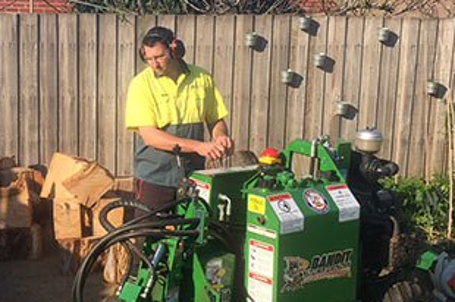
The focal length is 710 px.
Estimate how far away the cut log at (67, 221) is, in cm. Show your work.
Edge pixels: (68, 202), (68, 241)
Actual size ≈ 33.0 cm
Size in pixels = 241 − 202 = 39 px
Depth = focal length × actual size / size in pixels = 710 × 33.0 / 39 = 600.8 cm
